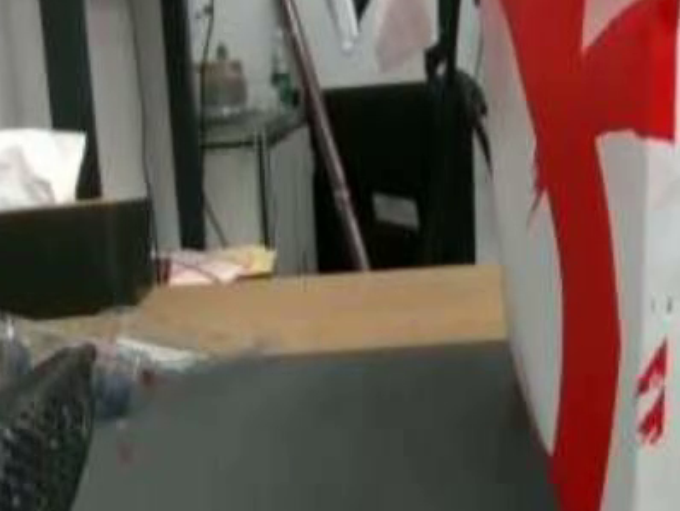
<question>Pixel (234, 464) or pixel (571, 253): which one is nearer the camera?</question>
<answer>pixel (571, 253)</answer>
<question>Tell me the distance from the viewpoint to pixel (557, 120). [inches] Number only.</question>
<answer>11</answer>
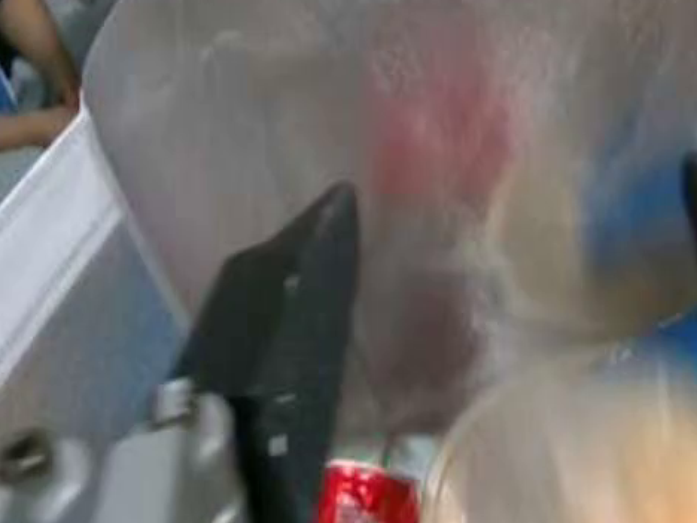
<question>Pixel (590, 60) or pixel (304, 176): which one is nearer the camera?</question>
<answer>pixel (590, 60)</answer>
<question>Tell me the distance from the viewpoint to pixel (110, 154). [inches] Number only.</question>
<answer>13</answer>
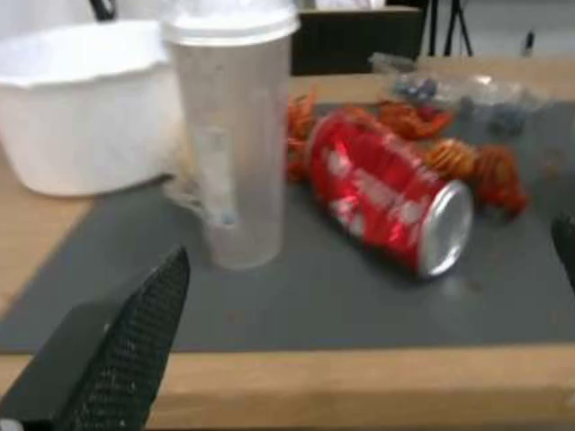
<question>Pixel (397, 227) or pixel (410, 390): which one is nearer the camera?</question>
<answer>pixel (410, 390)</answer>
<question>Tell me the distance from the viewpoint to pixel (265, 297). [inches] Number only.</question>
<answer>12</answer>
